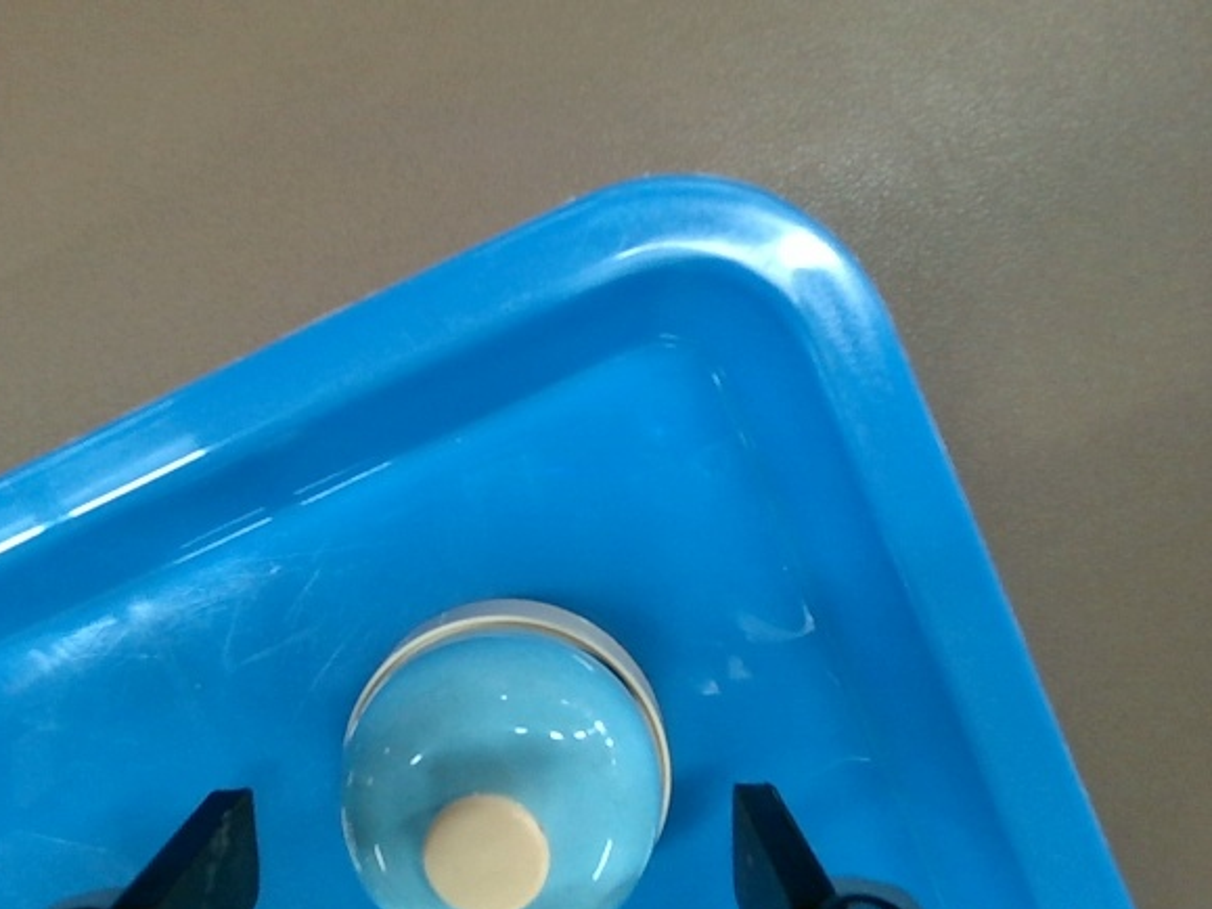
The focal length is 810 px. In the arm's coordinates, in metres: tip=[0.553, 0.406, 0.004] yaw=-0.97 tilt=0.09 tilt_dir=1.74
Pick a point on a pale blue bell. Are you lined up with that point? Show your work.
Pale blue bell: pixel (501, 780)
Where the gripper would land: (493, 800)
Gap right in the picture: about 0.006 m
Gap up in the picture: about 0.018 m
Picture right, in the arm's axes = (cos(yaw), sin(yaw)) = (cos(-0.97), sin(-0.97)) = (0.565, -0.825)
Picture up, in the arm's axes = (-sin(yaw), cos(yaw)) = (0.825, 0.565)
Move = gap right * picture right + gap up * picture up = 0.006 * (0.565, -0.825) + 0.018 * (0.825, 0.565) = (0.018, 0.005) m
Target = tip + move = (0.553, 0.406) + (0.018, 0.005) = (0.571, 0.411) m
Length of the move = sqrt(0.018^2 + 0.005^2) = 0.019 m
Lined up (within 0.02 m)? 0.019 < 0.02, so yes
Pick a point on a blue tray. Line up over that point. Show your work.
Blue tray: pixel (145, 566)
Where the gripper would land: (493, 800)
Gap right in the picture: about -0.071 m
Gap up in the picture: about 0.047 m
Picture right, in the arm's axes = (cos(yaw), sin(yaw)) = (cos(-0.97), sin(-0.97)) = (0.565, -0.825)
Picture up, in the arm's axes = (-sin(yaw), cos(yaw)) = (0.825, 0.565)
Move = gap right * picture right + gap up * picture up = -0.071 * (0.565, -0.825) + 0.047 * (0.825, 0.565) = (-0.001, 0.085) m
Target = tip + move = (0.553, 0.406) + (-0.001, 0.085) = (0.552, 0.491) m
Length of the move = sqrt((-0.001)^2 + 0.085^2) = 0.085 m
Lined up before moving (within 0.02 m)? 0.085 >= 0.02, so no
